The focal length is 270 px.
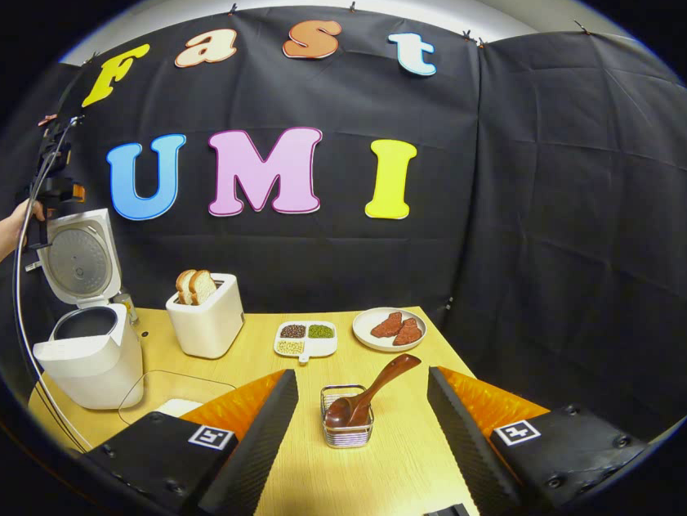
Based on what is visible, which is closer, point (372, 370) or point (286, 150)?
point (372, 370)

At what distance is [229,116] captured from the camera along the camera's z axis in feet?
2.12

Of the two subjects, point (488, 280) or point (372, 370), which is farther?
point (488, 280)

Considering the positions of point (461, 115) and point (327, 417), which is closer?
point (327, 417)

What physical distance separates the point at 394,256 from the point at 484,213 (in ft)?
1.33

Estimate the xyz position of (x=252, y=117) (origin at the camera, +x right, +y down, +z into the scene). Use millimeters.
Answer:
(-289, -491, 667)

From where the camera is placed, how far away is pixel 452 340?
3.354 ft

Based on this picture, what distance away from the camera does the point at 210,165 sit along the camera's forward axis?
2.256 feet

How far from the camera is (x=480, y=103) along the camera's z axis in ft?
2.68

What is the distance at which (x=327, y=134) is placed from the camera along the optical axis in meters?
0.74

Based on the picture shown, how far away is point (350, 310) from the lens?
948mm

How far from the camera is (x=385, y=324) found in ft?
2.27

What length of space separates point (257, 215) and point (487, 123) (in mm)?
969

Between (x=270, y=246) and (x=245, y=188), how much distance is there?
8.86 inches

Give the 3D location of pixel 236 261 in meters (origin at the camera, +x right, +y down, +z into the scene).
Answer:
(-0.350, 0.012, 0.806)

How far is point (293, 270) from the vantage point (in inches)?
33.79

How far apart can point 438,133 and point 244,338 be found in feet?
3.27
